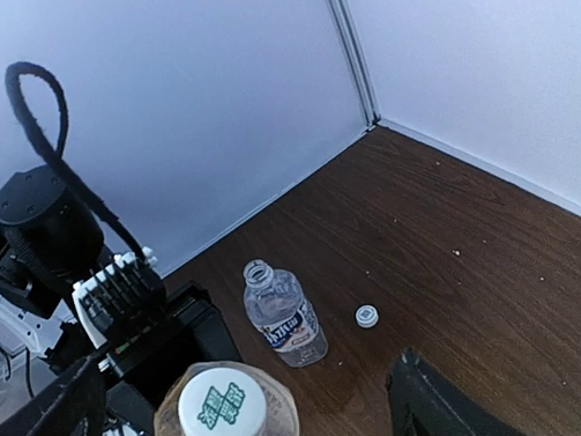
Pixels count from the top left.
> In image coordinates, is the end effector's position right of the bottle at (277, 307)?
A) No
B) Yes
A)
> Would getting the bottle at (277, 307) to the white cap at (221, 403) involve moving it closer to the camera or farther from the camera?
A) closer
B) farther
A)
